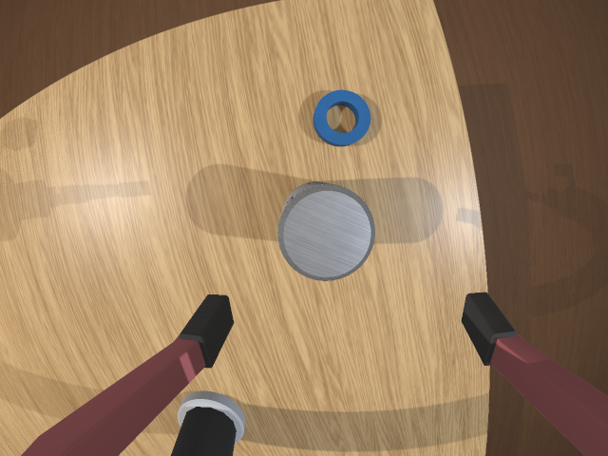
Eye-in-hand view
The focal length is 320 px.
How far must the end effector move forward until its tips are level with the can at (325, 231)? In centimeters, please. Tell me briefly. Approx. 10.9 cm.
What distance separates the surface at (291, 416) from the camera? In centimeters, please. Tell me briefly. About 36.2 cm.
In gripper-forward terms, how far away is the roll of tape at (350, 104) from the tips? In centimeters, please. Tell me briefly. Roughly 23.5 cm ahead of the tips.
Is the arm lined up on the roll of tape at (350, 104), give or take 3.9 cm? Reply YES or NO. NO
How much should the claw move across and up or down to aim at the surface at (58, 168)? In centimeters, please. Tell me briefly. Approximately 34.4 cm to the left and 4.1 cm up.
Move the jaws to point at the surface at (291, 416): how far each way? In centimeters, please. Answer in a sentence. Go 7.4 cm to the left and 29.2 cm down.
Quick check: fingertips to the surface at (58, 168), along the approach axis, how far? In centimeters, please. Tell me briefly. Roughly 18.8 cm ahead of the tips.
